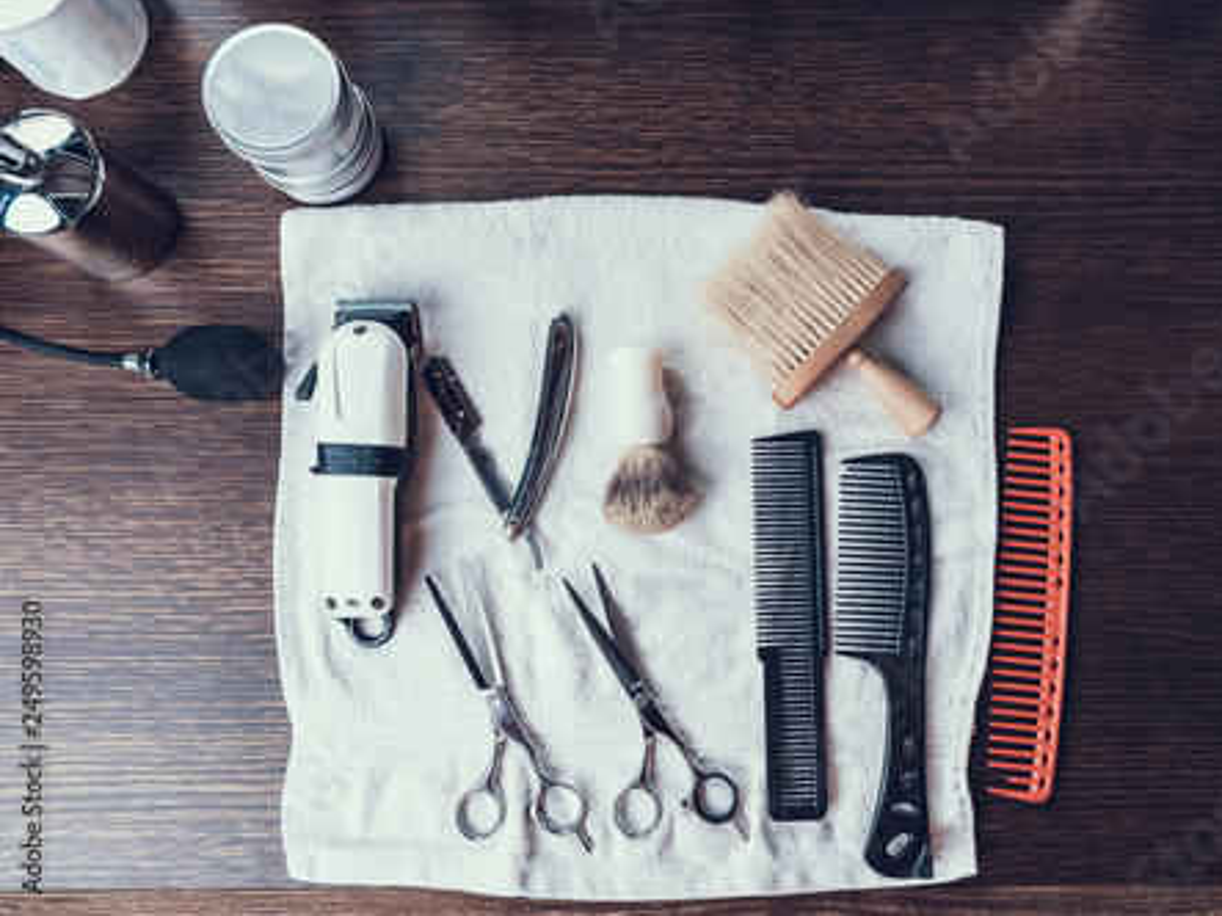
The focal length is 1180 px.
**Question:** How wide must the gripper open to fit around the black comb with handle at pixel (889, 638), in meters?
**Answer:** 0.044 meters.

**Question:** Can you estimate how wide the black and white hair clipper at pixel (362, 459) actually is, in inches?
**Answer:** 1.7 inches.

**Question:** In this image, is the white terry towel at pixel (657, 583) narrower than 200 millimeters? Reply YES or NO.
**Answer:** NO.

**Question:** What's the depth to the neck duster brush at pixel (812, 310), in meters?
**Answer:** 0.583 meters.

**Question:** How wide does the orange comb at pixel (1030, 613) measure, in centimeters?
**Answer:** 3.5 centimeters.

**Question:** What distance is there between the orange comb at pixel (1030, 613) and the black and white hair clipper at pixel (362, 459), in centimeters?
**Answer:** 34.1 centimeters.

